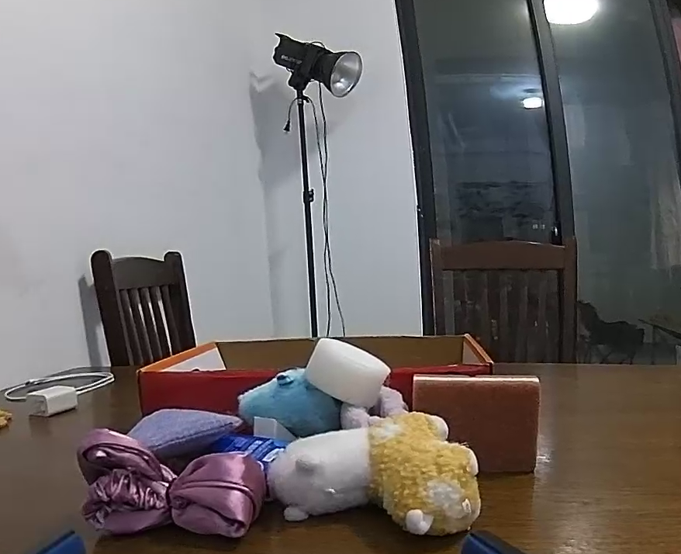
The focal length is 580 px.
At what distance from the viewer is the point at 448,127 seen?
2.318 meters

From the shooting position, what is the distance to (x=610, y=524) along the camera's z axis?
30.7cm

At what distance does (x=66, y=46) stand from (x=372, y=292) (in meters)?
1.473

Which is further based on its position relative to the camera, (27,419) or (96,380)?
(96,380)

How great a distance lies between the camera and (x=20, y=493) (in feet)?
1.270

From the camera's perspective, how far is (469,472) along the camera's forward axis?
0.308 meters

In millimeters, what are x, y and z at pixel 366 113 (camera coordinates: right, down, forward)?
(112, -656, 2250)

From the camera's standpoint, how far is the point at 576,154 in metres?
2.208

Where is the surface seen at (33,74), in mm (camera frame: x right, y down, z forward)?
(-586, -438, 994)

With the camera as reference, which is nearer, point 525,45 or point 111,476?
point 111,476

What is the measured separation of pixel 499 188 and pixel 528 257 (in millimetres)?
890

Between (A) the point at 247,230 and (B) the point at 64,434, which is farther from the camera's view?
(A) the point at 247,230

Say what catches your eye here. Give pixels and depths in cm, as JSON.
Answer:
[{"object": "white foam block", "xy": [346, 372], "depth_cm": 42.3}]

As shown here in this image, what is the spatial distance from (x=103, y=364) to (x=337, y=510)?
0.988m

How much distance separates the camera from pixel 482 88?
7.499ft

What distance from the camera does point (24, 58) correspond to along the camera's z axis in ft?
3.171

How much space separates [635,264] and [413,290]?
0.953 meters

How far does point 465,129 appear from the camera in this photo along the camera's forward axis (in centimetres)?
230.7
